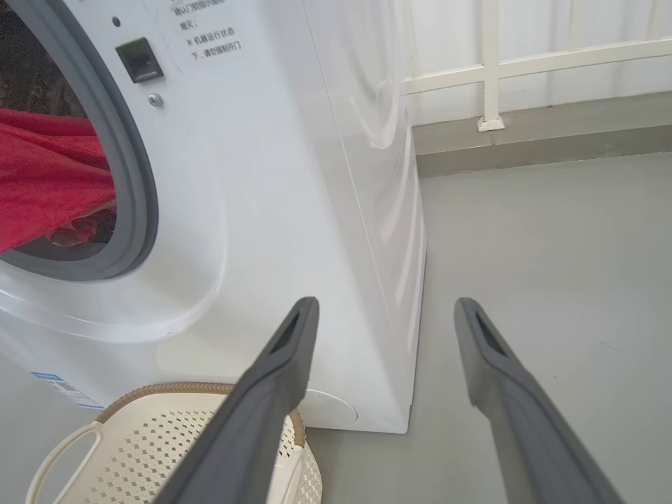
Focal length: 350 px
Prompt: Now determine: the point at column 603, row 361 or the point at column 215, row 92, which is farther from the camera? Return JSON.
Response: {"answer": "point at column 603, row 361"}

Prompt: Please give distance of the point at column 556, row 372 from the point at column 435, row 288. Use meters. Return JSON.
Response: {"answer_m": 0.273}

Prompt: For my depth test, please say which of the point at column 458, row 416 and the point at column 435, row 288 is the farther object. Return JSON.
Response: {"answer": "point at column 435, row 288"}

Prompt: Tell me the distance from the camera to the point at column 431, row 360. Use meters. Return JSON.
Response: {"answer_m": 0.544}

Prompt: How far is the point at column 458, row 416 located from the point at column 215, row 92? Use meters. Return JSON.
Response: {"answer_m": 0.476}

